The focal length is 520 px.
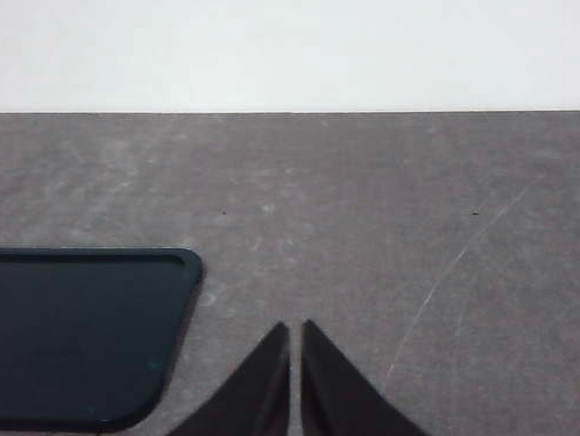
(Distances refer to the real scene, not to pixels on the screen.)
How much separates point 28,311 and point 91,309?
41 mm

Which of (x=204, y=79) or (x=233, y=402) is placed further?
(x=204, y=79)

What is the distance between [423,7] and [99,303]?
51.4cm

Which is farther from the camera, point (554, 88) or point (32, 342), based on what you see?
point (554, 88)

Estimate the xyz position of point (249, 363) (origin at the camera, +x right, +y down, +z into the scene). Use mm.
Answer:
(-8, 28, 100)

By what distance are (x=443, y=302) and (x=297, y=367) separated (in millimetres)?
116

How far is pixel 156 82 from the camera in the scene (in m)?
0.702

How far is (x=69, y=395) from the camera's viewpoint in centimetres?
29.0

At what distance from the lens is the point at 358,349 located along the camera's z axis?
1.053 ft

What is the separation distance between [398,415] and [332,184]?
44.3 cm

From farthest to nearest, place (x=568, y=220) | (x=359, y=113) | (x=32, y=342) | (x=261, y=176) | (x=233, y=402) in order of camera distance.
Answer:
(x=359, y=113)
(x=261, y=176)
(x=568, y=220)
(x=32, y=342)
(x=233, y=402)

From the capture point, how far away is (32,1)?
662mm

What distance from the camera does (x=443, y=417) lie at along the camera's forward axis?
0.276 m

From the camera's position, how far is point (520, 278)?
1.251ft

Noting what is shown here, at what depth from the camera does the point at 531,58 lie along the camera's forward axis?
2.174 ft

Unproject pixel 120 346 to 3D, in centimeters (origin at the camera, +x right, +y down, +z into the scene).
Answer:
(-10.3, 7.8, 32.2)

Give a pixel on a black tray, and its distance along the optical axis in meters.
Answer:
(40,332), 0.336 meters

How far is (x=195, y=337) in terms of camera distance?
0.333 metres
